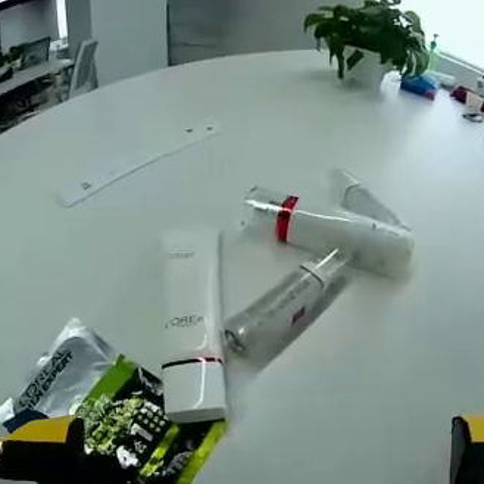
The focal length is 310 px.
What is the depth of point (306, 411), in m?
0.206
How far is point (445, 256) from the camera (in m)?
0.319
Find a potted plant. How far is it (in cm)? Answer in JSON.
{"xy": [372, 38], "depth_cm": 62.5}
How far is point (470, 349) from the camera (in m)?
0.242
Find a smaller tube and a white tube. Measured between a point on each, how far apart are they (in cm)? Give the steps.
Smaller tube: pixel (261, 325), depth ≈ 21.9 cm
White tube: pixel (193, 368), depth ≈ 19.0 cm
Offset in the image plane ≈ 4.9 cm
Depth offset = 21.9 - 19.0 = 2.9 cm
Distance = √(offset in the image plane² + depth offset²) = √(4.9² + 2.9²) = 5.7 cm
